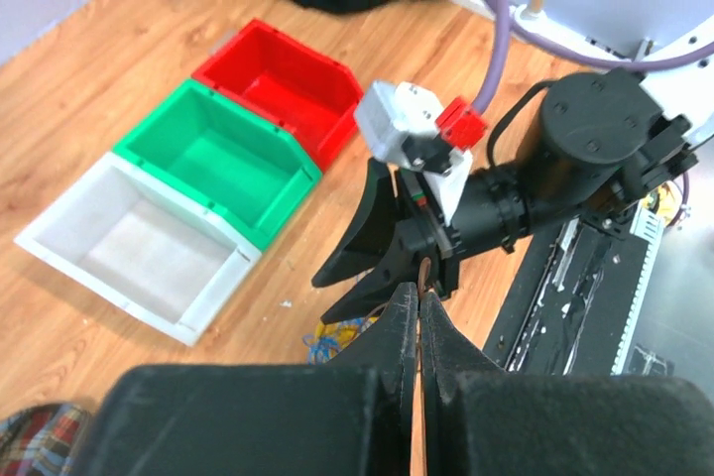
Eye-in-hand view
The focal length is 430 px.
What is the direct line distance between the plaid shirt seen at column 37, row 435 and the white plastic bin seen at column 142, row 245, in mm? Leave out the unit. 202
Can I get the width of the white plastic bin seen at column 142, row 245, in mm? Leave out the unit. 120
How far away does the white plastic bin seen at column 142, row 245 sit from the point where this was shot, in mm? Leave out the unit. 488
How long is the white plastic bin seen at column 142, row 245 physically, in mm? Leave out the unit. 188
